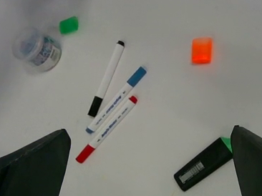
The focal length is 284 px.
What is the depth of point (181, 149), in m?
0.35
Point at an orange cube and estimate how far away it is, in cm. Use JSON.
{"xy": [202, 50], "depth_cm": 36.9}
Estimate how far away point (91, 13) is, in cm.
48.7
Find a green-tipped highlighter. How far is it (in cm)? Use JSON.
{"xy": [203, 164], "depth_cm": 32.0}
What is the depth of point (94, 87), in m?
0.43
